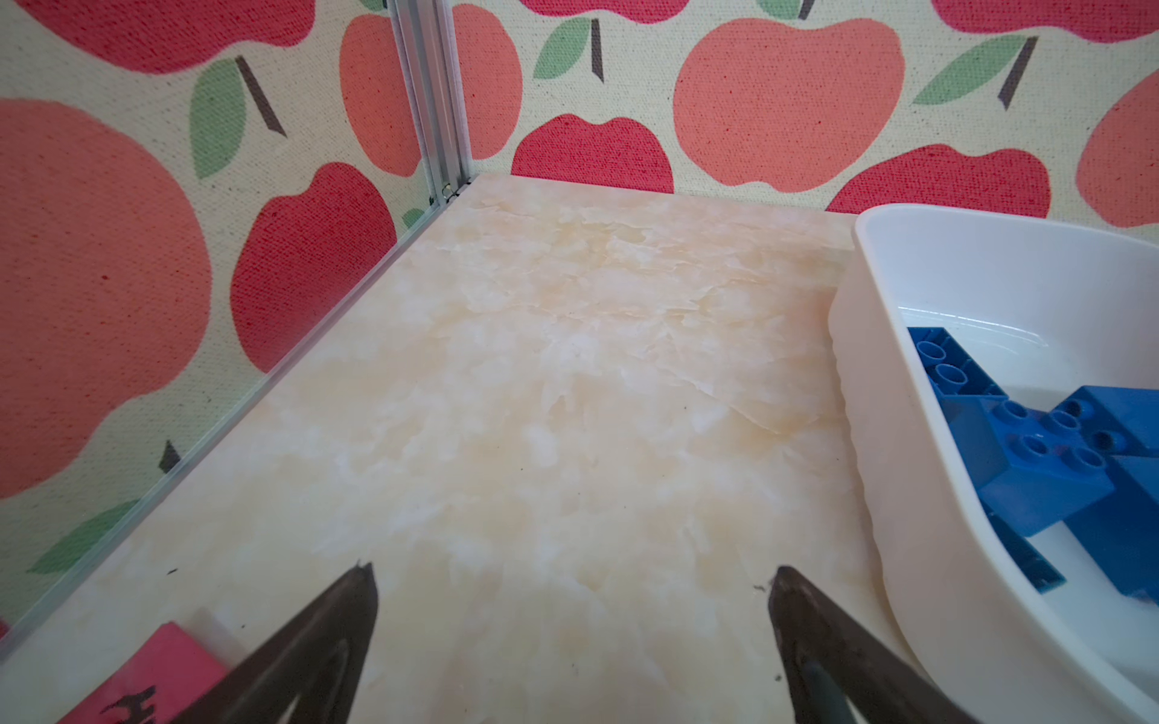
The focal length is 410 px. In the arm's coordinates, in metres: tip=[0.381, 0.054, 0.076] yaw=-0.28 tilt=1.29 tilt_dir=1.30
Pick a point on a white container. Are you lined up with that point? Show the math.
White container: pixel (879, 350)
Spot straight below the gripper: (572, 665)
Gap right in the image: about 0.133 m
Gap up in the image: about 0.091 m
Image right, in the arm's axes = (cos(yaw), sin(yaw)) = (cos(-0.28), sin(-0.28)) = (0.961, -0.276)
Image up, in the arm's axes = (-sin(yaw), cos(yaw)) = (0.276, 0.961)
Move = gap right * image right + gap up * image up = 0.133 * (0.961, -0.276) + 0.091 * (0.276, 0.961) = (0.153, 0.051) m
Target = tip + move = (0.381, 0.054) + (0.153, 0.051) = (0.534, 0.105) m
Length of the move = sqrt(0.153^2 + 0.051^2) = 0.161 m
Lined up (within 0.02 m)? 0.161 >= 0.02, so no
